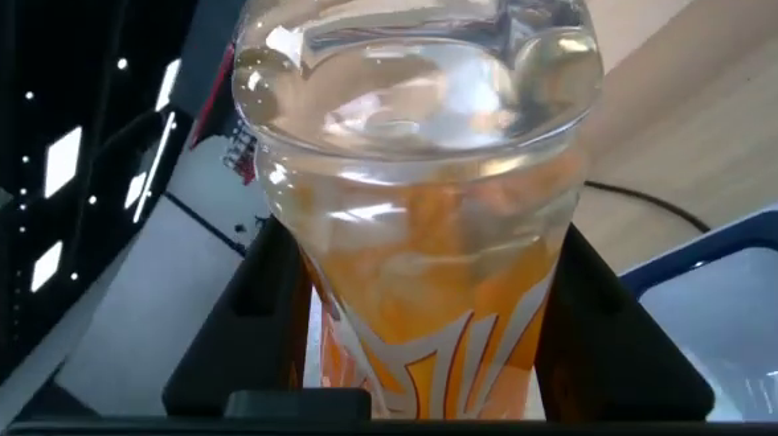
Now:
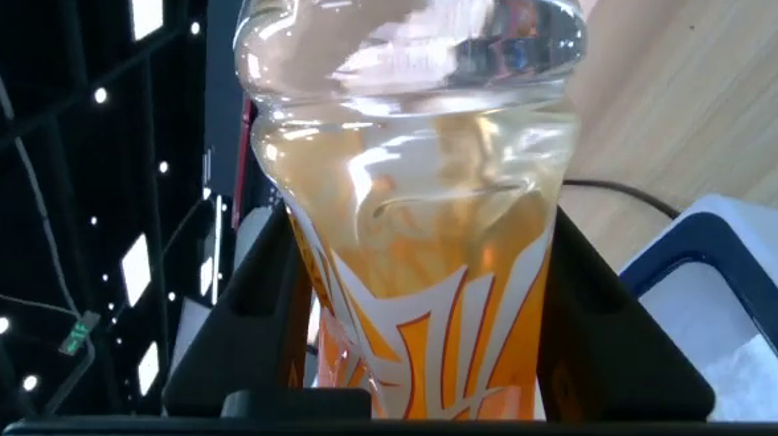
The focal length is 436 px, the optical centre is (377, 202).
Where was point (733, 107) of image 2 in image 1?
[773, 151]
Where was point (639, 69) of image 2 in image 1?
[685, 102]
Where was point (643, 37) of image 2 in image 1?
[696, 76]
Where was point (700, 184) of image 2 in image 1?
[727, 206]
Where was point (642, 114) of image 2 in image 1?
[679, 140]
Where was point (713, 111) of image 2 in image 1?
[753, 151]
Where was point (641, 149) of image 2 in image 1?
[671, 169]
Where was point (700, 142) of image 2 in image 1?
[734, 172]
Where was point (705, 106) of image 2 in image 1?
[746, 145]
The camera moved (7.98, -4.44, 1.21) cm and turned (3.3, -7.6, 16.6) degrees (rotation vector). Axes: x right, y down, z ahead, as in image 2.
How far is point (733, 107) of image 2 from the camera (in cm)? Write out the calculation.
In image 1: (773, 151)
Lens distortion: small
With the camera's turn undone = (773, 151) rotated by (-3.3, 7.6, -16.6) degrees = (853, 37)
Shift in x = 853 - 733 = 120 px
Pixels from centre = 853 - 377 = 476 px
Depth = (focal length * move right - pixels from centre * move ahead) / shift = (436 * 7.98 - 476 * 1.21) / 120 = (3479.28 - 575.96) / 120 = 2903.32 / 120 = 24.2 cm
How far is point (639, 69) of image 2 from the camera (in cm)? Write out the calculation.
In image 1: (685, 102)
Lens distortion: small
With the camera's turn undone = (685, 102) rotated by (-3.3, 7.6, -16.6) degrees = (730, 19)
Shift in x = 730 - 639 = 91 px
Pixels from centre = 730 - 377 = 353 px
Depth = (focal length * move right - pixels from centre * move ahead) / shift = (436 * 7.98 - 353 * 1.21) / 91 = (3479.28 - 427.13) / 91 = 3052.15 / 91 = 33.5 cm
